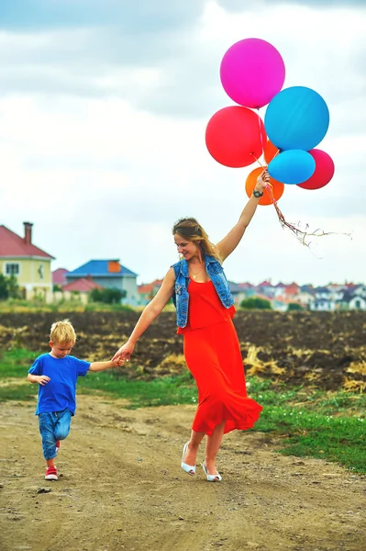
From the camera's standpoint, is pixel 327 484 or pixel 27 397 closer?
pixel 327 484

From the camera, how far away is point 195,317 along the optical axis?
746 centimetres

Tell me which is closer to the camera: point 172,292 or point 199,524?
point 199,524

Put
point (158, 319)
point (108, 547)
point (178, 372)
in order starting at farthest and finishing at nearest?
point (158, 319) > point (178, 372) > point (108, 547)

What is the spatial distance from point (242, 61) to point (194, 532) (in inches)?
168

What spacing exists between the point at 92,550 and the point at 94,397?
10.7 m

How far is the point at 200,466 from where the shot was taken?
8.69 m

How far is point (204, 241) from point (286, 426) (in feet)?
14.7

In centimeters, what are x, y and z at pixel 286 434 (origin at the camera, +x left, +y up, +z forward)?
(-125, -192, 1079)

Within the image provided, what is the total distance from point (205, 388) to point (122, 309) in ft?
215

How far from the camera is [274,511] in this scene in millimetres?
6352

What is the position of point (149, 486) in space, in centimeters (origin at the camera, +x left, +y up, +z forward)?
(28, -172, 731)

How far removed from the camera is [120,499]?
671 cm

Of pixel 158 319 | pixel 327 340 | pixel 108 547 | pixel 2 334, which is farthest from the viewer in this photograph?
pixel 158 319

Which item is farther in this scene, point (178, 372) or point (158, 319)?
point (158, 319)

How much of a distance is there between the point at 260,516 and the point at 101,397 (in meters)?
9.98

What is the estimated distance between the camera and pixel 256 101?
8156 millimetres

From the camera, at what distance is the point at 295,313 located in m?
65.4

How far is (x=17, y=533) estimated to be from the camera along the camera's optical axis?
5664 mm

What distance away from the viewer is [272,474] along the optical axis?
26.9ft

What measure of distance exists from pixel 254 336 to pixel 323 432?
18129 millimetres

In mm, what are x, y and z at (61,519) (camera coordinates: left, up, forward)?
(811, -1632, 6000)

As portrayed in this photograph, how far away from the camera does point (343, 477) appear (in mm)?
7992
